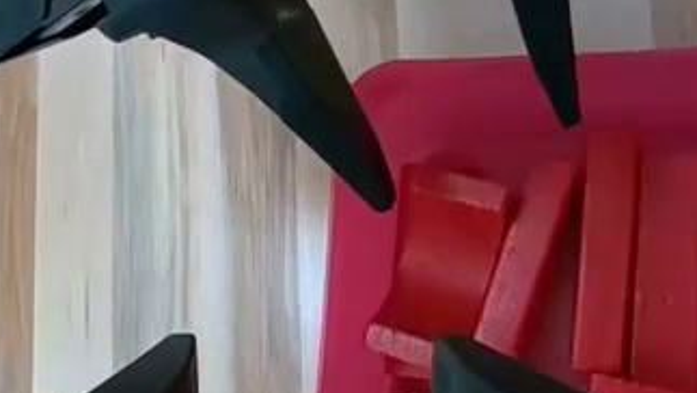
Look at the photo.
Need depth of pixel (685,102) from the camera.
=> 222 millimeters or so.
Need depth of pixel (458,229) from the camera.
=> 237 millimeters or so.
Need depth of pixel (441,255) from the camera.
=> 237 millimeters or so.
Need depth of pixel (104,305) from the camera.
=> 296 millimeters or so.
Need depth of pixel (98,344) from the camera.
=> 293 millimeters or so.
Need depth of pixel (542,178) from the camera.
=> 232 millimeters or so.
